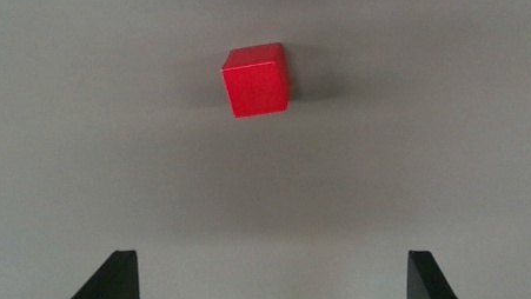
Prompt: What's the offset between my fingertips and the red block seen at (256,72), per axis of my own frame?
Options: 0.029 metres to the right, 0.056 metres down, 0.226 metres forward | 0.029 metres to the right, 0.056 metres up, 0.226 metres forward | 0.029 metres to the left, 0.056 metres down, 0.226 metres forward | 0.029 metres to the left, 0.056 metres up, 0.226 metres forward
Response: 0.029 metres to the left, 0.056 metres up, 0.226 metres forward

